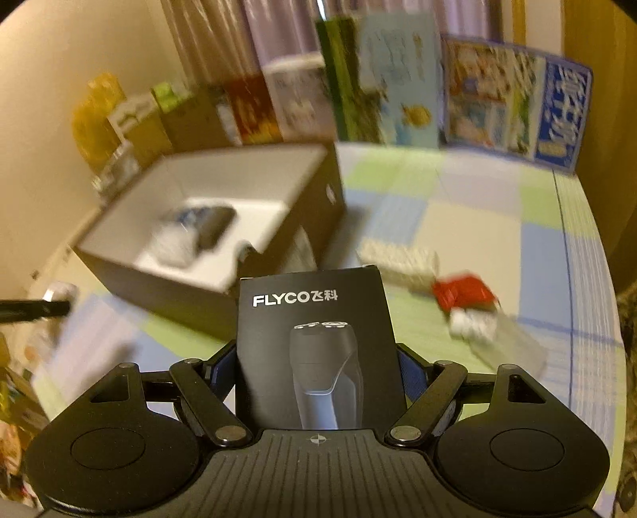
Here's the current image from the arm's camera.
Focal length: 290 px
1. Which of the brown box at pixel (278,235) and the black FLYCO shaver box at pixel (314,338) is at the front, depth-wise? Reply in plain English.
The nearer to the camera, of the brown box at pixel (278,235) and the black FLYCO shaver box at pixel (314,338), is the black FLYCO shaver box.
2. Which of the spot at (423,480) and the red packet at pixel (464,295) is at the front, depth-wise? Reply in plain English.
The nearer to the camera, of the spot at (423,480) and the red packet at pixel (464,295), is the spot at (423,480).
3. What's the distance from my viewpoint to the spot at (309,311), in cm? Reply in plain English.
From the lens, the spot at (309,311) is about 12.9 cm away.
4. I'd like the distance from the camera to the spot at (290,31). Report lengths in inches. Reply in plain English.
The estimated depth of the spot at (290,31) from the camera is 43.0 in.
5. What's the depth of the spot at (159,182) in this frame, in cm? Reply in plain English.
The estimated depth of the spot at (159,182) from the camera is 47.2 cm.
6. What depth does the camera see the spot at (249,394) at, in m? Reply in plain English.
In this image, the depth of the spot at (249,394) is roughly 0.110 m.
